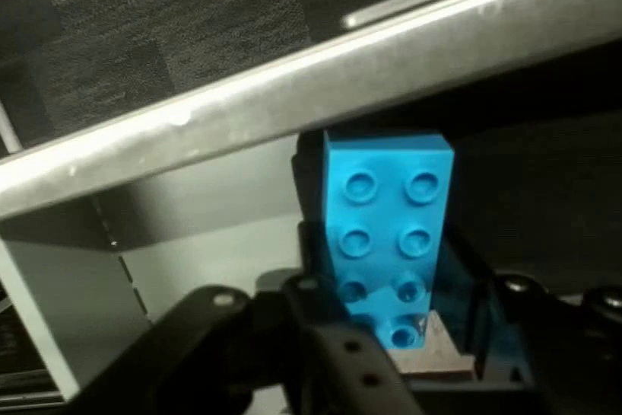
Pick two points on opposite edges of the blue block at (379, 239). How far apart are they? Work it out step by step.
Real size ≈ 3.1 cm
Edge pixels: (327, 238), (439, 242)
Size in pixels = √((439 - 327)² + (242 - 238)²) = 112 px
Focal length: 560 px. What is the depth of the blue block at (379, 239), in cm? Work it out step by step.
Distance = focal length · real size / size in pixels = 560 · 3.1 / 112 = 15.5 cm
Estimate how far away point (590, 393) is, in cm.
8.4
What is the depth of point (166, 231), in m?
0.257
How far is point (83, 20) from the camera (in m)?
1.188
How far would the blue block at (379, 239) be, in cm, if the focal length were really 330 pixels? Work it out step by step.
Distance = focal length · real size / size in pixels = 330 · 3.1 / 112 = 9.1 cm
